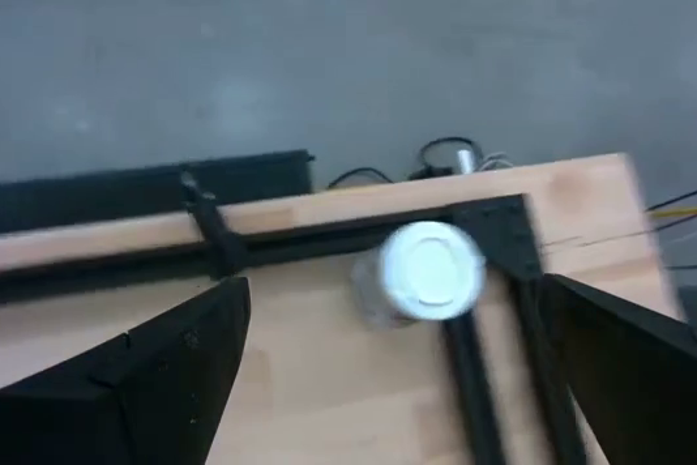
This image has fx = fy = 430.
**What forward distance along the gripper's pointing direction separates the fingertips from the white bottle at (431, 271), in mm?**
78

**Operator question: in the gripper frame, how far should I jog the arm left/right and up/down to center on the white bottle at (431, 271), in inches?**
0.8 to the right, 1.2 down

